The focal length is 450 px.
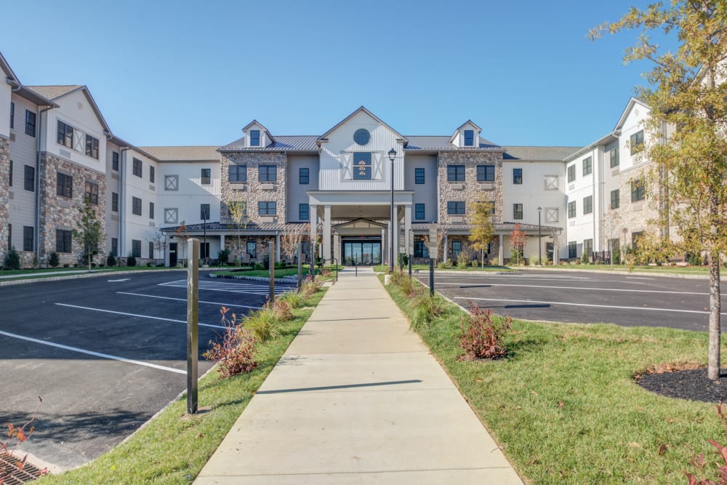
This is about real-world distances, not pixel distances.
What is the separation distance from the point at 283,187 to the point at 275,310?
3201 centimetres

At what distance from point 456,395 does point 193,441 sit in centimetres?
271

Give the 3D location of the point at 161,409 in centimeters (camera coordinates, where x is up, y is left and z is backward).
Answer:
(-187, 227, -504)

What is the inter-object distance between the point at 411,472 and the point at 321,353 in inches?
154

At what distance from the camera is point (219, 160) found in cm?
4350

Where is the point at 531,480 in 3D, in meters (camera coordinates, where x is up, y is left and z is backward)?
(-1.63, -1.16, -3.08)

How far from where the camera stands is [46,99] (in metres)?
28.6

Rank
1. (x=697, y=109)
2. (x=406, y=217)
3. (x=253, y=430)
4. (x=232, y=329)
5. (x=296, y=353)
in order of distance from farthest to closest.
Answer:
(x=406, y=217), (x=232, y=329), (x=296, y=353), (x=697, y=109), (x=253, y=430)

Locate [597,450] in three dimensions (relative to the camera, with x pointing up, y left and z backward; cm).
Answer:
(-159, -180, -344)

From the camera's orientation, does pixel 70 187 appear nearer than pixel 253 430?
No

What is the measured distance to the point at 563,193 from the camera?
43969mm

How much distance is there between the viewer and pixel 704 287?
54.6ft

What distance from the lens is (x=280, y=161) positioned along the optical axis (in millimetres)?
40969

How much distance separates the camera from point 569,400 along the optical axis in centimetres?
448

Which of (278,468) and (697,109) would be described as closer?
(278,468)

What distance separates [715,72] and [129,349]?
9.37 metres

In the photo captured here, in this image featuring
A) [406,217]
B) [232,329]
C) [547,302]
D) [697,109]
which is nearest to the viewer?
[697,109]

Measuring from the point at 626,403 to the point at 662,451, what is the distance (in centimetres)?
105

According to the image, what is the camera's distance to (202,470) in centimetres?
335

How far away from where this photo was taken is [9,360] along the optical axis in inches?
275

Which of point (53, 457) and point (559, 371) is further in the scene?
point (559, 371)

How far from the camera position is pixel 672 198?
5.31m

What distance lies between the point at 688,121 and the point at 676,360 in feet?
9.68
